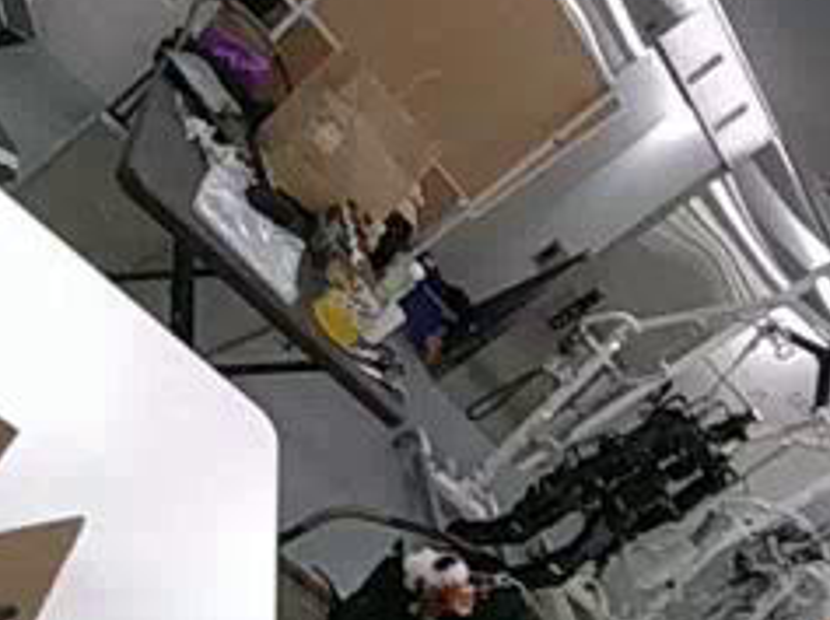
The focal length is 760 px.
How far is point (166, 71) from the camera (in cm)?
163.2
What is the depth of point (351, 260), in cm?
165.2
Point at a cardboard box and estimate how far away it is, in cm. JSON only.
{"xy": [344, 145], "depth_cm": 178.9}
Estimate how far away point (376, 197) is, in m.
1.900
